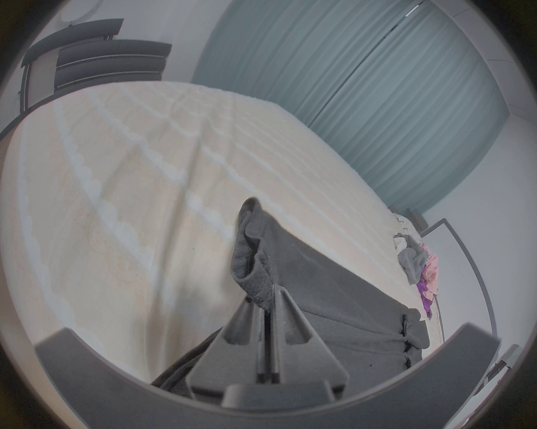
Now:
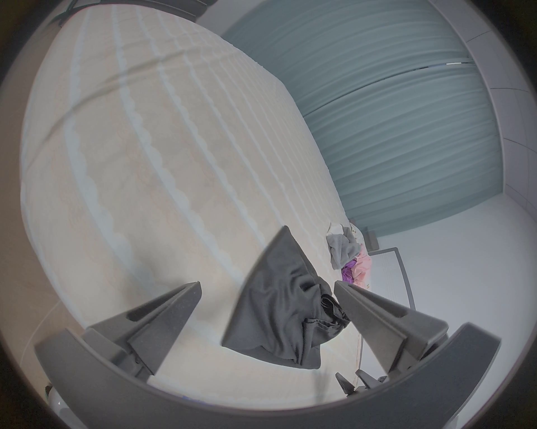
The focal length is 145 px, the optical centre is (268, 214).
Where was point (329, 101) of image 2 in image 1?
[326, 101]
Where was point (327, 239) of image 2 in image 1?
[399, 262]
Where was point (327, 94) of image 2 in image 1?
[322, 95]
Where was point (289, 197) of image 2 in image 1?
[373, 255]
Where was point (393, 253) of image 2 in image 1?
[443, 226]
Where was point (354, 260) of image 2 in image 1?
[424, 265]
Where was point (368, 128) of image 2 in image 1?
[375, 112]
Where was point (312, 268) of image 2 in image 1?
[406, 308]
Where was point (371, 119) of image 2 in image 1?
[374, 101]
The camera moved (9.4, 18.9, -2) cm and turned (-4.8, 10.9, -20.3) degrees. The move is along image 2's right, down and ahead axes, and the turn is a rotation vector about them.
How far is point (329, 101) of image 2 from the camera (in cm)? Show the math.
In image 1: (326, 101)
Lens distortion: too large to triangulate
Estimated depth ≈ 113.9 cm
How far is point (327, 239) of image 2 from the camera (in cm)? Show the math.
In image 1: (399, 262)
Lens distortion: too large to triangulate
Estimated depth ≈ 54.0 cm
